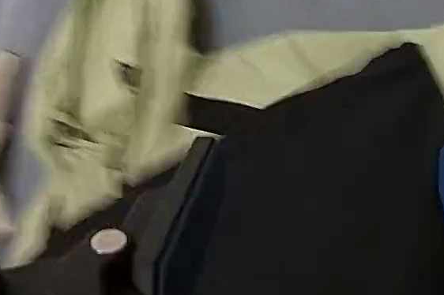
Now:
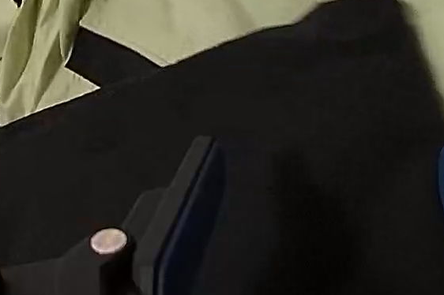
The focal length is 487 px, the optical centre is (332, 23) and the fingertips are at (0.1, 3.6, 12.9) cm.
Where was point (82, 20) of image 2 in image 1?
[190, 89]
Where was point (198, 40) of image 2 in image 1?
[284, 91]
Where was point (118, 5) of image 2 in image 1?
[218, 75]
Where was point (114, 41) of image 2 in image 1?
[221, 99]
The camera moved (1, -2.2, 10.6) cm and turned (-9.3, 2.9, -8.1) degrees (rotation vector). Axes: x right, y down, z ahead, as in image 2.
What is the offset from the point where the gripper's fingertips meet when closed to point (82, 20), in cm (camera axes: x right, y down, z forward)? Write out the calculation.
Match in image 1: (190, 89)
Lens distortion: too large to triangulate
Depth ≈ 24.3 cm
Right of the camera ≈ -13.7 cm
Down from the camera ≈ -0.2 cm
From the fingertips = (right, down, depth) - fingertips = (-13.7, -0.2, 24.3) - (0.1, 3.6, 12.9) = (-13.8, -3.8, 11.4) cm
Would closing now pinch that exact spot? no
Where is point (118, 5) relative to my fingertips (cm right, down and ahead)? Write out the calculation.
Match in image 1: (218, 75)
Lens distortion: too large to triangulate
Depth ≈ 23.3 cm
Right of the camera ≈ -10.9 cm
Down from the camera ≈ -0.9 cm
From the fingertips = (right, down, depth) - fingertips = (-10.9, -0.9, 23.3) - (0.1, 3.6, 12.9) = (-11.0, -4.5, 10.4) cm
Would closing now pinch that exact spot? no
